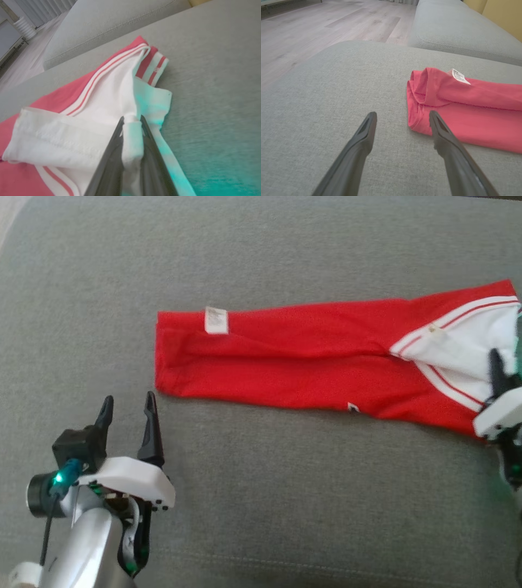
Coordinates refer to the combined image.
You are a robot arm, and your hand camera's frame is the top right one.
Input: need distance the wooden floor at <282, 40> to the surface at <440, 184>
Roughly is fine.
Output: It's about 1.58 metres.
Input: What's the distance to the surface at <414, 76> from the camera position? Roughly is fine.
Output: Maybe 0.21 metres.
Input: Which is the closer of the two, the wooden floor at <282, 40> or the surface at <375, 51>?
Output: It's the surface at <375, 51>.
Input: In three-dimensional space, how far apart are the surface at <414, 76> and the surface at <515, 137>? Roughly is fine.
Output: About 0.16 metres, straight-line.
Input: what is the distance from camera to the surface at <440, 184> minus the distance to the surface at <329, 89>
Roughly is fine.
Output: Approximately -0.10 metres.
